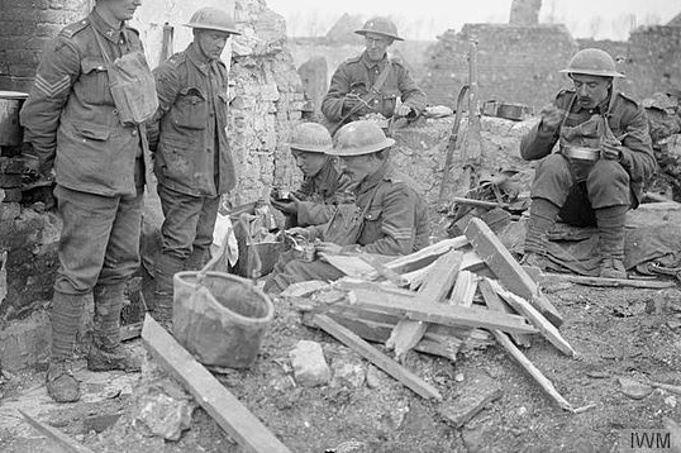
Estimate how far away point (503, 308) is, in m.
4.066
